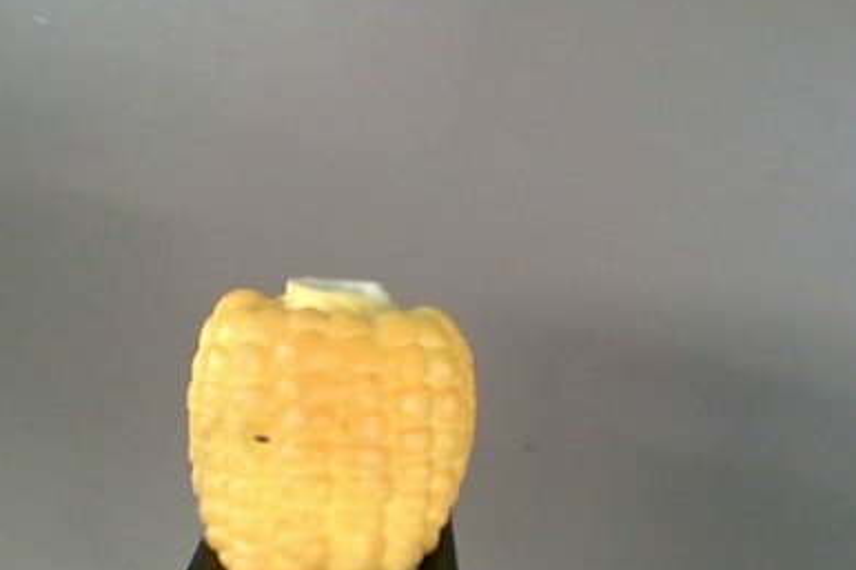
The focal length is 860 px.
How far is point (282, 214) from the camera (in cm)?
36.5
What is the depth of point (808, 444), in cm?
35.8
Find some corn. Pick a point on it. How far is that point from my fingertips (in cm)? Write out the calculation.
Where the fingertips would meet: at (337, 555), depth ≈ 16.4 cm
Corn: at (331, 400), depth ≈ 12.6 cm
Ahead = object depth - fingertip depth = 12.6 - 16.4 = -3.8 cm
Right of the fingertips ≈ 0.2 cm
Down from the fingertips ≈ -3.7 cm
Straight-line distance = √(ahead² + right² + down²) = √((-3.8)² + 0.2² + (-3.7)²) = 5.3 cm
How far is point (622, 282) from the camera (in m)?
0.355
